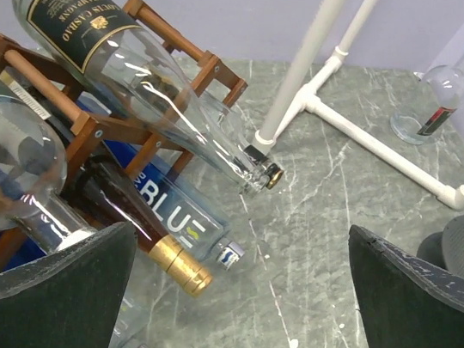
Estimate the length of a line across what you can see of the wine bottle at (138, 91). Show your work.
Physical size ≈ 7.6 cm
Opposite edges: (118, 114), (170, 55)
Size in pixels = √((170 - 118)² + (114 - 55)²) = 79 px
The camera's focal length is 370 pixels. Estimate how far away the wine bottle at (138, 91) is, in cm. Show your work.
Depth = focal length · physical size / size in pixels = 370 · 7.6 / 79 = 35.6 cm
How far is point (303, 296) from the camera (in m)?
0.529
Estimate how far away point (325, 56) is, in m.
0.867
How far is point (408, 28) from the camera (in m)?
0.875
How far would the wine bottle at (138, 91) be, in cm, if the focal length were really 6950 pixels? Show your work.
Depth = focal length · physical size / size in pixels = 6950 · 7.6 / 79 = 668.6 cm
